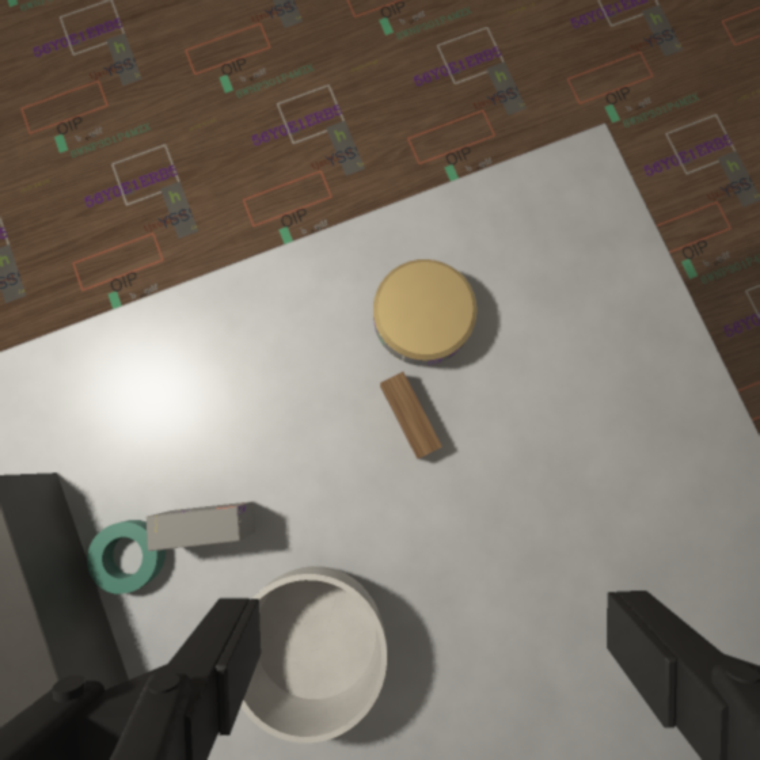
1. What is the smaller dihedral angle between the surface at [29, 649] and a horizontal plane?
around 0°
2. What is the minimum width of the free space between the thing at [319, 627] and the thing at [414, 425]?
around 106 mm
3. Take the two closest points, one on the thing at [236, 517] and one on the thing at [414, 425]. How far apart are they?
around 138 mm
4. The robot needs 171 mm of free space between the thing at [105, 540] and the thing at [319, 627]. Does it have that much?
no
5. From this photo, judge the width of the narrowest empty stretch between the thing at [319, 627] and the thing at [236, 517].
around 38 mm
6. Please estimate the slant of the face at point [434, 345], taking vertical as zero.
around 89°
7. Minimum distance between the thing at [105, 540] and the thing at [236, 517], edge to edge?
around 7 mm
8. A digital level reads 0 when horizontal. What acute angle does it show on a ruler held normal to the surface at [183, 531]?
around 90°
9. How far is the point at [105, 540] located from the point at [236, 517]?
around 118 mm
